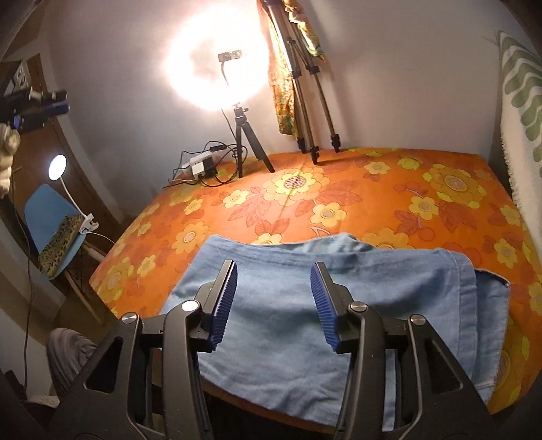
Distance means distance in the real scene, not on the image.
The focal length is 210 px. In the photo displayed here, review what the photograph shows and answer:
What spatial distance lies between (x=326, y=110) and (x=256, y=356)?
0.559 meters

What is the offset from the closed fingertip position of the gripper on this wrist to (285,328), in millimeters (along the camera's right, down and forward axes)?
(15, 99, 94)

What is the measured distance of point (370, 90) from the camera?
1.423 ft

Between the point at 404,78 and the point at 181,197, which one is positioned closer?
the point at 404,78

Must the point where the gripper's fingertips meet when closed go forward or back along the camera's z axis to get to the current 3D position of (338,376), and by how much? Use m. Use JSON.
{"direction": "forward", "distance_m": 0.028}

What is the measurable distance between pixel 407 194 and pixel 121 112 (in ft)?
3.599

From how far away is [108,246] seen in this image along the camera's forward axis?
1.338m

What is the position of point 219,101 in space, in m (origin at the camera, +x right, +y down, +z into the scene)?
(-0.155, -0.334, 0.541)

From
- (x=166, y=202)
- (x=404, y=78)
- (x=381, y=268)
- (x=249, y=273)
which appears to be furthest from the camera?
(x=166, y=202)

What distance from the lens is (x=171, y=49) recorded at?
0.450m

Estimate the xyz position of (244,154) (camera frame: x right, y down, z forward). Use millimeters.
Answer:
(-90, -198, 667)

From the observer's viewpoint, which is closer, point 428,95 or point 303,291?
point 303,291

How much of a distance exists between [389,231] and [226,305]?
12.45 inches

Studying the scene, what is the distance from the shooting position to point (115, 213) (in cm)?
145.1

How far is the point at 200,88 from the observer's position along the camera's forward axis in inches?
20.80

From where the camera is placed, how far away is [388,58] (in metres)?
0.353

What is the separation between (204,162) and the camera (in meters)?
0.696

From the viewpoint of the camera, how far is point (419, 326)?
2.32 inches

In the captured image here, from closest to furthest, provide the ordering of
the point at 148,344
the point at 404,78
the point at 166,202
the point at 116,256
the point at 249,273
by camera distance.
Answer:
the point at 148,344, the point at 249,273, the point at 404,78, the point at 116,256, the point at 166,202

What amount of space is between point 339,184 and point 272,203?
0.524 ft

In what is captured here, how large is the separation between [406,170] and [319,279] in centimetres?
46.4

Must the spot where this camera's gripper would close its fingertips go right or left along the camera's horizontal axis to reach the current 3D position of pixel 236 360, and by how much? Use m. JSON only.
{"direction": "left", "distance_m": 0.043}

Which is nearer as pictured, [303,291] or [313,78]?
[303,291]

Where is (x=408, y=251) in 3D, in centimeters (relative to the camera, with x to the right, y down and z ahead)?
(18.8, 5.0, 23.9)

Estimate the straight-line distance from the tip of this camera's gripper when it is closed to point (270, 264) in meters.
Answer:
0.183

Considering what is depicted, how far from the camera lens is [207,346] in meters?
0.064

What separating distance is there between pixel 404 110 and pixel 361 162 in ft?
0.672
